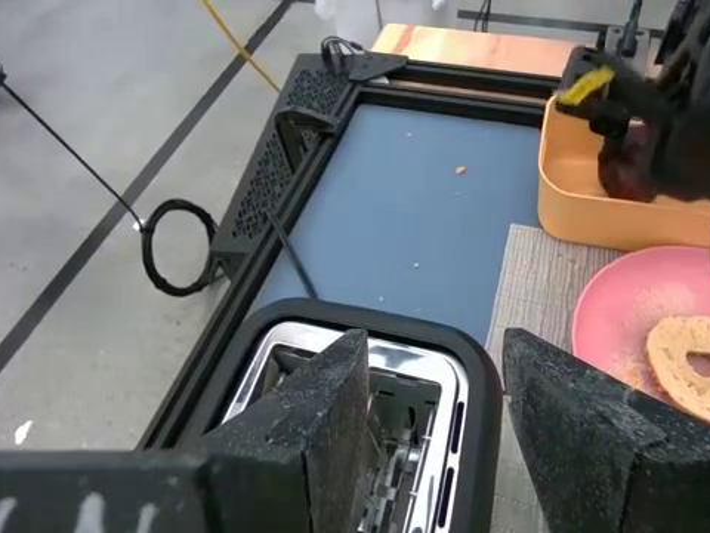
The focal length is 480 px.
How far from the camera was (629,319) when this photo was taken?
1.226 ft

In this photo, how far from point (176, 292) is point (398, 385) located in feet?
4.22

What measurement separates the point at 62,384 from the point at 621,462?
1.64m

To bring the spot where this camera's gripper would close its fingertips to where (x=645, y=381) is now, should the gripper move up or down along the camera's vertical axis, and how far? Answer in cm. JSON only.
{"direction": "down", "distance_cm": 6.8}

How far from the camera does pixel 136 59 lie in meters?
2.33

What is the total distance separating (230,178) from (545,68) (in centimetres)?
139.1

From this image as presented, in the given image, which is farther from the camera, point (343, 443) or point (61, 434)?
point (61, 434)

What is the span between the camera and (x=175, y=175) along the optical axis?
6.039ft

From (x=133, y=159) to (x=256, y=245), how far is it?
168.6 cm

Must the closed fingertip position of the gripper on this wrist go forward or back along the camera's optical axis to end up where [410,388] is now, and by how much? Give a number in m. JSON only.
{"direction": "forward", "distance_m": 0.098}

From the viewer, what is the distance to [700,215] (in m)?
0.35

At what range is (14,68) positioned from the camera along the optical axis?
241.1 centimetres

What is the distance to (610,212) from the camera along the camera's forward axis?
37.8cm

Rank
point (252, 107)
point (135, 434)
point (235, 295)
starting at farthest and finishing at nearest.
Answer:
1. point (252, 107)
2. point (135, 434)
3. point (235, 295)

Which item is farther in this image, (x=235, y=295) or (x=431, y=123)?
(x=431, y=123)

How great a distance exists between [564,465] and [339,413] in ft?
0.12

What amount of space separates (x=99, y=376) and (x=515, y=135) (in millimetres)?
1341

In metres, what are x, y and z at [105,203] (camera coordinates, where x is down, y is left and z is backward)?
(-0.227, 0.894, -1.812)

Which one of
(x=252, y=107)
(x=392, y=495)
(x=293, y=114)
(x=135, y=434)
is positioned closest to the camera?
(x=392, y=495)

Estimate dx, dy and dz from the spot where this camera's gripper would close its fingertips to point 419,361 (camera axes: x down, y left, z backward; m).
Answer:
(0.022, -0.008, -0.100)

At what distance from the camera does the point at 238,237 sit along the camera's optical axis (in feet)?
2.84

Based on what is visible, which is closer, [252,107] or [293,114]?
[293,114]

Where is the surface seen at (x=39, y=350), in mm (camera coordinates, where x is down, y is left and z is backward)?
(248, 930, -1496)

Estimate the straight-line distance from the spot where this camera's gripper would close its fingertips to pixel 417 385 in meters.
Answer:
0.10

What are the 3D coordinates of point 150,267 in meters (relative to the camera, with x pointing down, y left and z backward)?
(0.002, 0.528, -1.295)

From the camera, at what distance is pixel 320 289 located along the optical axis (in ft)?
1.49

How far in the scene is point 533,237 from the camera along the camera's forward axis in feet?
1.46
